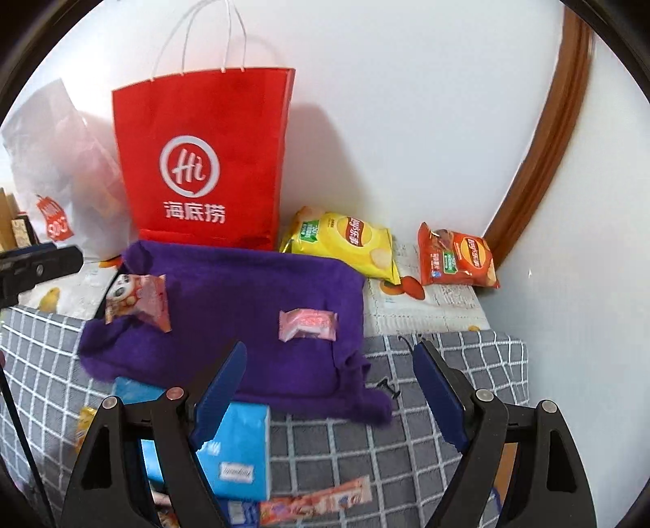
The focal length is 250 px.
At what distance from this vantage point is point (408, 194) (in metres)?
0.427

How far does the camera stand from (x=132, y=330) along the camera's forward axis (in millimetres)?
239

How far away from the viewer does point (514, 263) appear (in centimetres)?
44.5

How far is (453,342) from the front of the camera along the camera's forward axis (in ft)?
1.073

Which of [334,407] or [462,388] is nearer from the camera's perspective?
[462,388]

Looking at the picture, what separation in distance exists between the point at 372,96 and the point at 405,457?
1.561ft

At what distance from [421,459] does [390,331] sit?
17.9 cm

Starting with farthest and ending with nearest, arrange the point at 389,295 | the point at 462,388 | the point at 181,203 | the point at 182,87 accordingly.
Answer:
the point at 389,295, the point at 181,203, the point at 182,87, the point at 462,388

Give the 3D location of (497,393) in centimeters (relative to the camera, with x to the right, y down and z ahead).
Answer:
(24.9, 17.4, 28.1)

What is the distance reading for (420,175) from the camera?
0.401 m

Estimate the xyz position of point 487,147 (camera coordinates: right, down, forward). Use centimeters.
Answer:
(29.4, -24.1, 35.4)

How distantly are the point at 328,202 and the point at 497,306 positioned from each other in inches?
17.63

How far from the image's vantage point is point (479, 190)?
1.383 ft

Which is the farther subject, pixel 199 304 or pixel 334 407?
pixel 199 304

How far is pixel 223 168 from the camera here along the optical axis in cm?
25.0

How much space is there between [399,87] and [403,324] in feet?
1.180

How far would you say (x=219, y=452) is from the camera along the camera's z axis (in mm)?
144
